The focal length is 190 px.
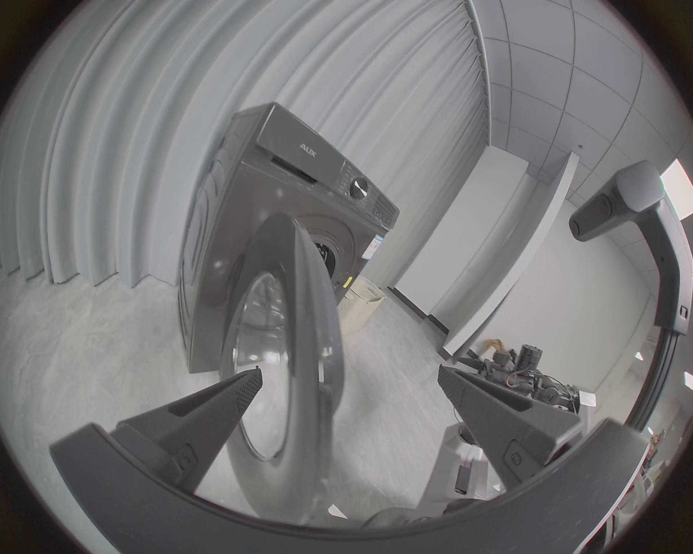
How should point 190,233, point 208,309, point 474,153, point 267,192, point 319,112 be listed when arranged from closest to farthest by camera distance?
1. point 267,192
2. point 208,309
3. point 190,233
4. point 319,112
5. point 474,153

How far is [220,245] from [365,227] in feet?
1.44

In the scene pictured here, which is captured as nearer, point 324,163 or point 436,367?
point 324,163

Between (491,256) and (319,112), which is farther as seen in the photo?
(491,256)

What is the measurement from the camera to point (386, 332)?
66.27 inches

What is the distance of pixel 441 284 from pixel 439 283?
0.03 m

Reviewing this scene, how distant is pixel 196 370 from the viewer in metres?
0.51

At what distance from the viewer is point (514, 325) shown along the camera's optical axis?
1.88 m

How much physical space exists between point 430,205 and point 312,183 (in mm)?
2042

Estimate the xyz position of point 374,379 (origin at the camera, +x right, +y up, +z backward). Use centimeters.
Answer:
(17.5, -63.1, -104.2)

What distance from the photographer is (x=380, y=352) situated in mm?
1336

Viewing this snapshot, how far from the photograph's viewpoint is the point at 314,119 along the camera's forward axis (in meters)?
0.70

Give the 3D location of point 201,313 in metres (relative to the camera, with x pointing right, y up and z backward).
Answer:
(-0.375, -0.098, -0.408)

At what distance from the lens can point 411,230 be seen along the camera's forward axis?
2.10 m

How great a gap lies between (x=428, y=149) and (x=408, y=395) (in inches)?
76.61

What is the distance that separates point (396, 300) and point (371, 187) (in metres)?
2.42

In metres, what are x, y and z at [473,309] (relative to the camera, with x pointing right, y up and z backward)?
(1.494, -0.386, -1.917)

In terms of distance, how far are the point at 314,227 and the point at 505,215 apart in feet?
9.81

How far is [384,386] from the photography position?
1.03m

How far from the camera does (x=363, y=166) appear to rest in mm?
1093

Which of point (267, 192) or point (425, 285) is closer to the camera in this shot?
point (267, 192)

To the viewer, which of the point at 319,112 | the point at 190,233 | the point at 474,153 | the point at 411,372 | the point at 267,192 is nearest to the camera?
the point at 267,192

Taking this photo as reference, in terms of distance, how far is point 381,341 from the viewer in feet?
4.89
